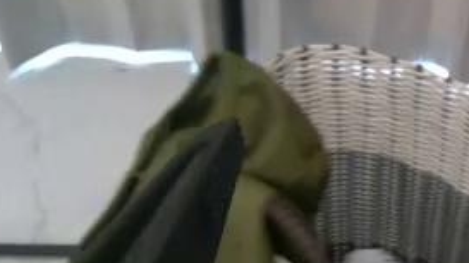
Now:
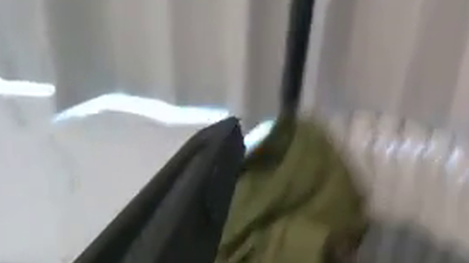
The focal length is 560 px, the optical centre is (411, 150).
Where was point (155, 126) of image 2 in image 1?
[120, 70]
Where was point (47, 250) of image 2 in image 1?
[17, 218]
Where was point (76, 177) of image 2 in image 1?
[40, 138]
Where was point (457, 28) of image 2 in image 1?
out of view
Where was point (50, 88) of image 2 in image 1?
out of view
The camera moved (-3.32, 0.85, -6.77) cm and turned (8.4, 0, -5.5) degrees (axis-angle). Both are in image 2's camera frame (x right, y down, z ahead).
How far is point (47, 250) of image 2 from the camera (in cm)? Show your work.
Same point in image 1: (17, 218)
Lens distortion: too large to triangulate
Depth by eye ≈ 97.5 cm
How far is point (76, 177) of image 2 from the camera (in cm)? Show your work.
Same point in image 1: (40, 138)
Lens distortion: too large to triangulate
Depth by eye ≈ 112.9 cm
